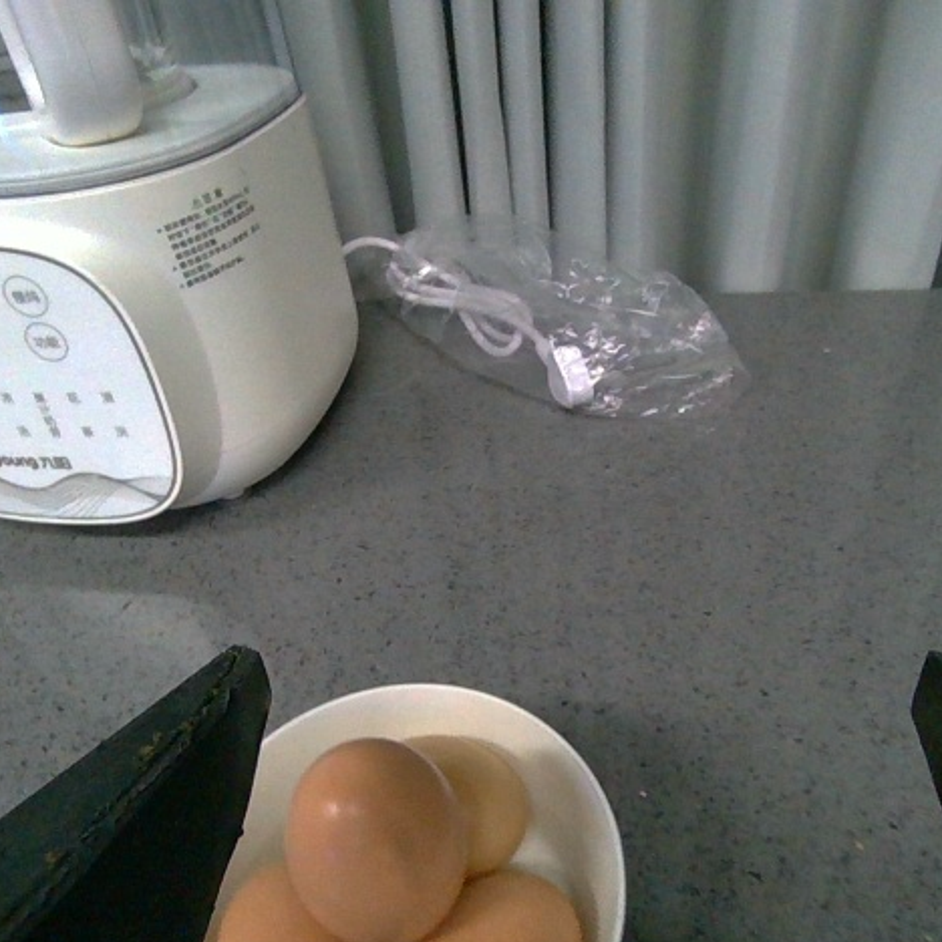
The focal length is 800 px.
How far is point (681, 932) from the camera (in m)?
0.23
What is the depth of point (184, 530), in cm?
39.2
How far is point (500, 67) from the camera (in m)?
0.48
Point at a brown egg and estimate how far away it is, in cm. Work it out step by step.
Location: (377, 840)
Endpoints: (286, 844), (465, 844)
Size in pixels = 465 − 286 = 179 px
True size ≈ 4.2 cm
Depth = focal length × true size ÷ size in pixels = 800 × 4.2 ÷ 179 = 18.8 cm
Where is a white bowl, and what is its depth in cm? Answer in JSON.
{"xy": [570, 846], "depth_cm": 22.3}
